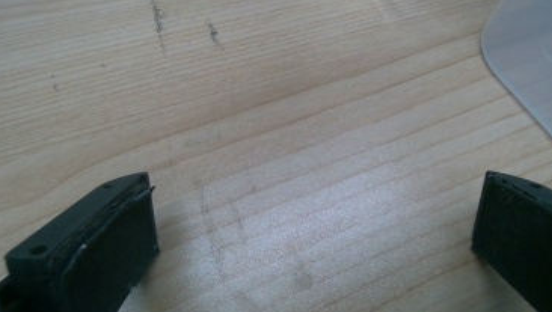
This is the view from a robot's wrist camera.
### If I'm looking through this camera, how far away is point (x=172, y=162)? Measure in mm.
110 mm

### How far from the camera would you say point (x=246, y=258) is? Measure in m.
0.095 m

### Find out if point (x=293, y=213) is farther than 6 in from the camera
no

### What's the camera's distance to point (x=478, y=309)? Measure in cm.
8.8 cm

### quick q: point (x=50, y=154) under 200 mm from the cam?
yes

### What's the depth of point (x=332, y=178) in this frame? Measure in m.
0.107 m

